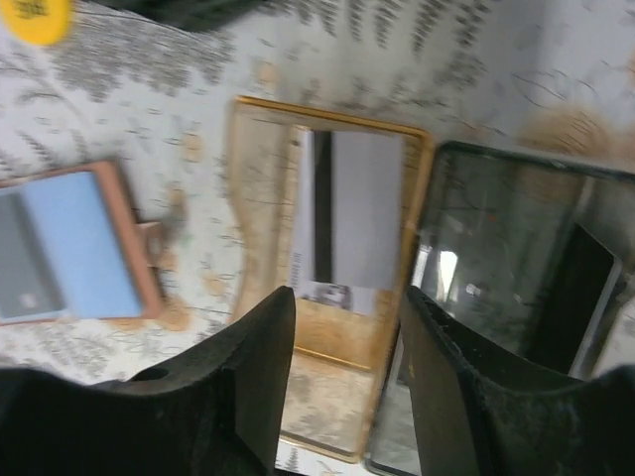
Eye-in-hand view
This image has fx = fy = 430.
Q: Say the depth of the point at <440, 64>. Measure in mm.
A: 201 mm
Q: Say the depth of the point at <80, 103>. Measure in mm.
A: 269 mm
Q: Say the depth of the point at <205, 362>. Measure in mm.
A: 83 mm
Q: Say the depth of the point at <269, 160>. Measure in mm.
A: 242 mm
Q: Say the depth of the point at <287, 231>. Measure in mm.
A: 250 mm
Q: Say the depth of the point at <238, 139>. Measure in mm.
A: 244 mm
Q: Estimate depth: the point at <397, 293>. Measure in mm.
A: 237 mm
